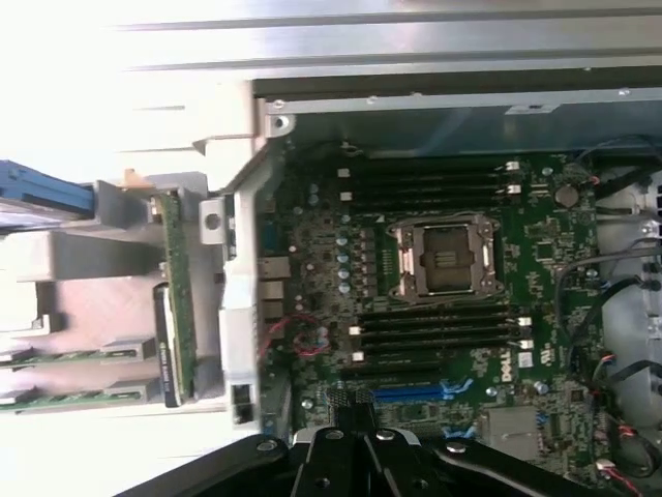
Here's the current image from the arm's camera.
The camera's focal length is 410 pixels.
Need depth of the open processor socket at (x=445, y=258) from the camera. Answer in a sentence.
The camera is 36.2 cm from the open processor socket at (x=445, y=258).

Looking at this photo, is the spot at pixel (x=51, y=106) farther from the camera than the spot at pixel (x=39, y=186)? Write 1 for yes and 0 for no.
1

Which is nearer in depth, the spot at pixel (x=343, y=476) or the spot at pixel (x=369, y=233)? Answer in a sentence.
The spot at pixel (x=343, y=476) is nearer the lens.

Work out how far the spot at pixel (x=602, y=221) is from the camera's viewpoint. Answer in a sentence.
It's 38.1 cm away.

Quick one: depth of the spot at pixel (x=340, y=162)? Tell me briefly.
Close to 35.6 cm.

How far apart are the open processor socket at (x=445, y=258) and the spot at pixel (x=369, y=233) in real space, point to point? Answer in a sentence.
They're about 7.1 cm apart.

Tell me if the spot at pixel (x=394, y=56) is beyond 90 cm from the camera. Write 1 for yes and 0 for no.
0

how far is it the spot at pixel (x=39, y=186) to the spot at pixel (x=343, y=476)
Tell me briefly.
28.7 cm or so.

